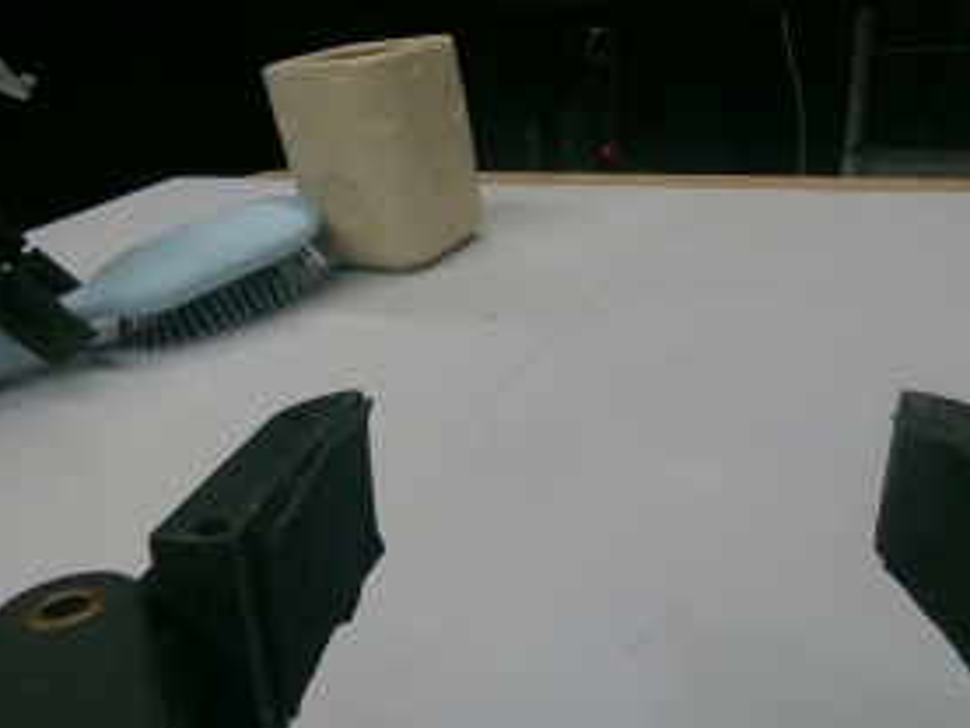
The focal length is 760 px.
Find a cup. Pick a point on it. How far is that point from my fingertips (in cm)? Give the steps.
Where the fingertips would meet: at (626, 464), depth ≈ 11.2 cm
Cup: at (362, 96), depth ≈ 36.3 cm
Ahead = object depth - fingertip depth = 36.3 - 11.2 = 25.1 cm
Right of the fingertips ≈ -10.6 cm
Down from the fingertips ≈ -16.1 cm
Distance = sqrt(ahead^2 + right^2 + down^2) = sqrt(25.1^2 + (-10.6)^2 + (-16.1)^2) = 31.6 cm
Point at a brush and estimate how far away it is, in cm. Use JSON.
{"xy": [225, 271], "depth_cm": 36.1}
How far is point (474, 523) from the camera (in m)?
0.227
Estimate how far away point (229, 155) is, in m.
1.421
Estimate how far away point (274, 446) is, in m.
0.084
